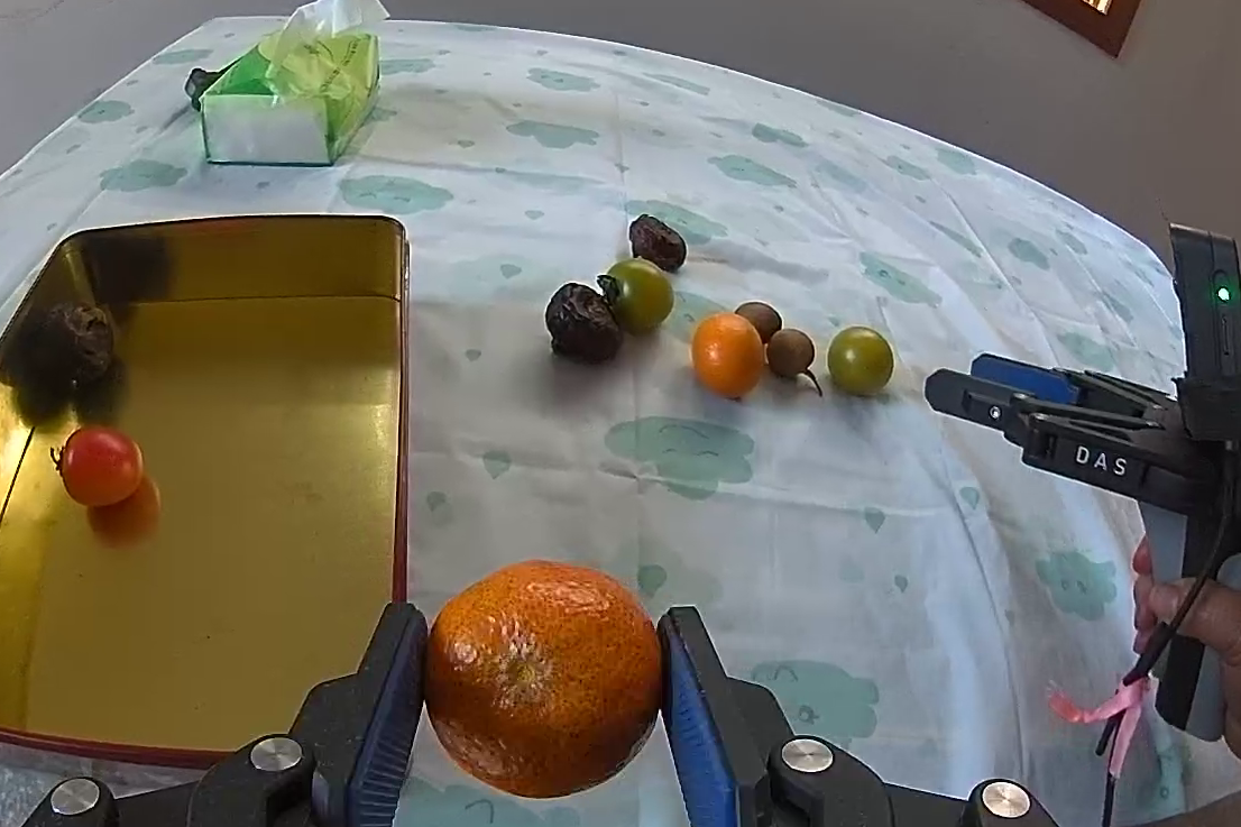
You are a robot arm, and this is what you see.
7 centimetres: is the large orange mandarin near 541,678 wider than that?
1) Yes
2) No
2
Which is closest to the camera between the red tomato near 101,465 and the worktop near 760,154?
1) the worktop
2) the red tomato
2
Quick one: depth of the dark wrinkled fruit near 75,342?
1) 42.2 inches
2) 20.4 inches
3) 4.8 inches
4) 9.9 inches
4
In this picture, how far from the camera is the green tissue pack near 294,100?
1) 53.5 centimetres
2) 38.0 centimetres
2
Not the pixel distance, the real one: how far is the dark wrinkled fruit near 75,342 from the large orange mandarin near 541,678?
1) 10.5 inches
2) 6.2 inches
1
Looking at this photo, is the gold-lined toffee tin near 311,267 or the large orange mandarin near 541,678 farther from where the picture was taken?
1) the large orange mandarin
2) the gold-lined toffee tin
2
